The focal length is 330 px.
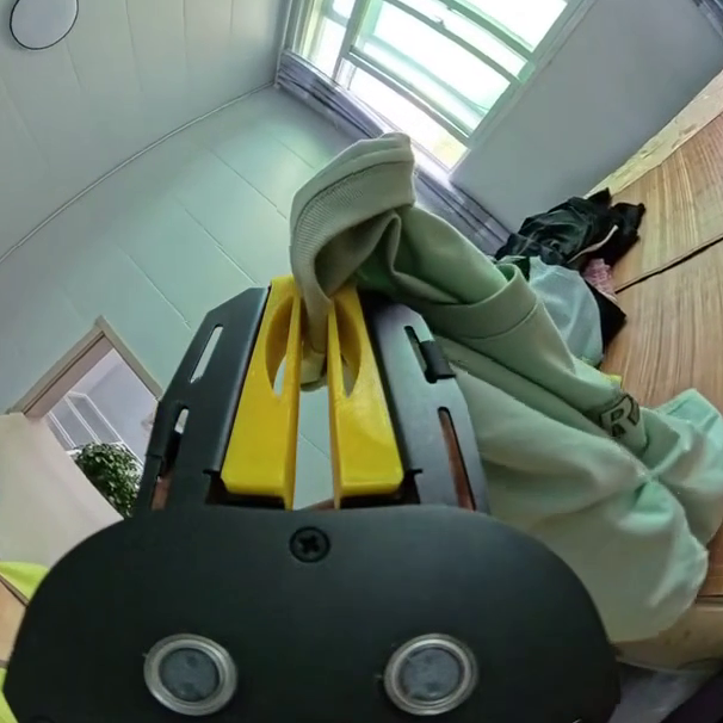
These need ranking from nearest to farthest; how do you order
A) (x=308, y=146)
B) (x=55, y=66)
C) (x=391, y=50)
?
1. (x=55, y=66)
2. (x=391, y=50)
3. (x=308, y=146)

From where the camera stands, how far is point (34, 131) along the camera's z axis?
1.497 meters

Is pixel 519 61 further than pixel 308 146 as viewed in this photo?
No

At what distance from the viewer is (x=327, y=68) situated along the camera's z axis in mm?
3185

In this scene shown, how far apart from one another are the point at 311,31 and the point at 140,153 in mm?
2697

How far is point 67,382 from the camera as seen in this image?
2.749 m

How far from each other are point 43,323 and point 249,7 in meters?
4.159

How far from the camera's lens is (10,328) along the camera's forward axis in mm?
2310

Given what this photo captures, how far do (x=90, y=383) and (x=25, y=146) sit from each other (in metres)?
2.589

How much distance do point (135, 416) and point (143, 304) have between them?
49.59 inches

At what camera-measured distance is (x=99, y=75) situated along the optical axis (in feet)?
5.257

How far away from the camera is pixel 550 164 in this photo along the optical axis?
2.624m

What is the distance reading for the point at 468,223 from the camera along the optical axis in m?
3.689

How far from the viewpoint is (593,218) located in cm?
123.6

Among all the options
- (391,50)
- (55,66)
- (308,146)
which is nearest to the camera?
(55,66)

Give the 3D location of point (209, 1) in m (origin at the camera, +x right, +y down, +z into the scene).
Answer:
(-1.345, -3.371, 1.715)

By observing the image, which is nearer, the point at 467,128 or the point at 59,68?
the point at 59,68

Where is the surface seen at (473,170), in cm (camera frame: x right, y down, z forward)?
(131.8, -205.1, 324.2)

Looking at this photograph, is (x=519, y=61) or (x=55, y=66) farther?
(x=519, y=61)

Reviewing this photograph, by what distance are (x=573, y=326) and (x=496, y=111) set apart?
279.6 centimetres

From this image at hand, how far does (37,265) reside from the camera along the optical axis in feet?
8.054

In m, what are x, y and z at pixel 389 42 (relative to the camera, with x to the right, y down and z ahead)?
(0.460, -3.421, 2.588)

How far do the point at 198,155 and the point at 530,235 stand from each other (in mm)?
3719
